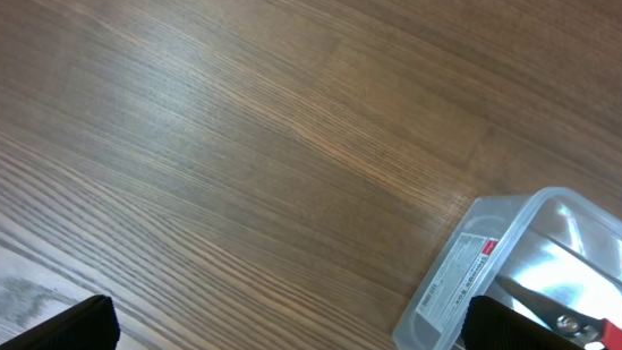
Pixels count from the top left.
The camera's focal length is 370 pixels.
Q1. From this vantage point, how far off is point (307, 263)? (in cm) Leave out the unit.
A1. 34.2

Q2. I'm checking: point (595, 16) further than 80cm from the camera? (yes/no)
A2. No.

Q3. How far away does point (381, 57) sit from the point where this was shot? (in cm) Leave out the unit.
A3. 35.1

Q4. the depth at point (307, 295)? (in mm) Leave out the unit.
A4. 342

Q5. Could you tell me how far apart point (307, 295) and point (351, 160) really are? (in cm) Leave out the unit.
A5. 13.3

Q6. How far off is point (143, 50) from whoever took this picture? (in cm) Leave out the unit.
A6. 33.2

